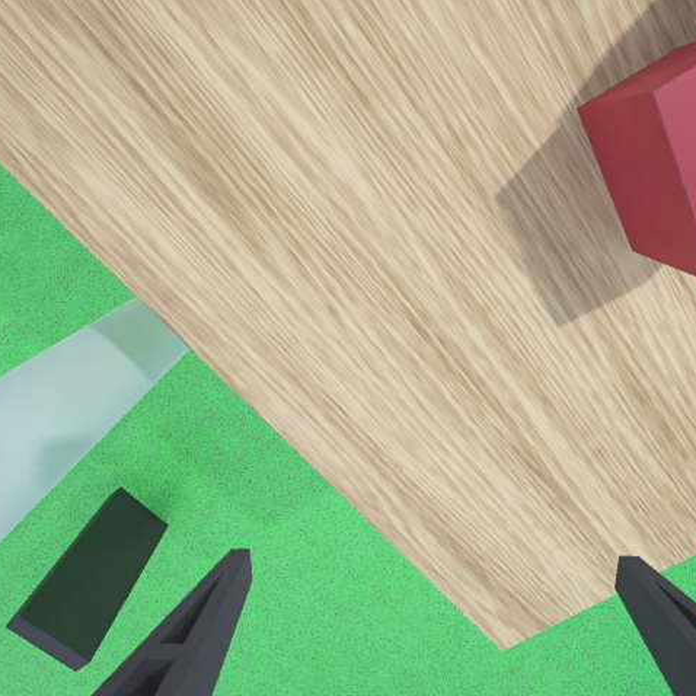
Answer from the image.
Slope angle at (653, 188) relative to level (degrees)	90
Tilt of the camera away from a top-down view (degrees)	23
